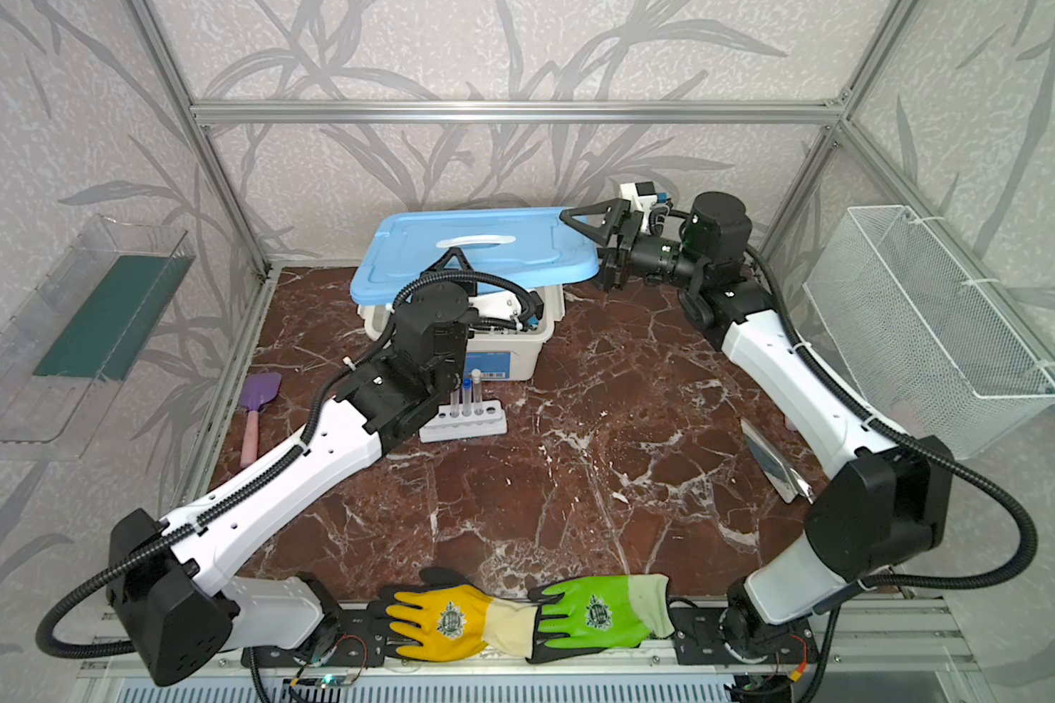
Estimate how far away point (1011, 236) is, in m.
0.693
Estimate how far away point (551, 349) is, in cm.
110.3
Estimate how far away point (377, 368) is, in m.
0.543
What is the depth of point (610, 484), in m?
0.909
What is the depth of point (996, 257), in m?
0.712
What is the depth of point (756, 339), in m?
0.556
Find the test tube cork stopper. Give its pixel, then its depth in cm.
(476, 372), 86.2 cm
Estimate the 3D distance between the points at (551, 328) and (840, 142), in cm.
65.0
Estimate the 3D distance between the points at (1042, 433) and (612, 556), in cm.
57.7
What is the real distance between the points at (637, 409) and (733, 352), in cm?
44.2
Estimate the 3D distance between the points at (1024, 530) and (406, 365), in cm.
53.0
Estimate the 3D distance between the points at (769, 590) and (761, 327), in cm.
32.4
